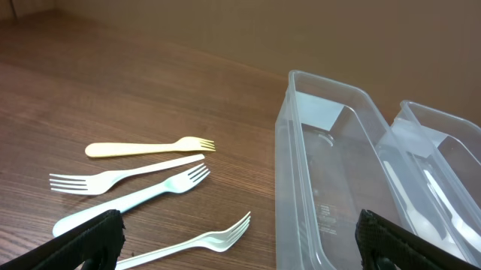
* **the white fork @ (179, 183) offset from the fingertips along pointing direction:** 16.1 cm
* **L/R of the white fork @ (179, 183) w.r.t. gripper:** left
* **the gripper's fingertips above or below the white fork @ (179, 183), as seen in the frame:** below
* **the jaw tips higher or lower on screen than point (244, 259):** higher
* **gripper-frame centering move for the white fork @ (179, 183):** left by 7.2 cm / down by 10.4 cm
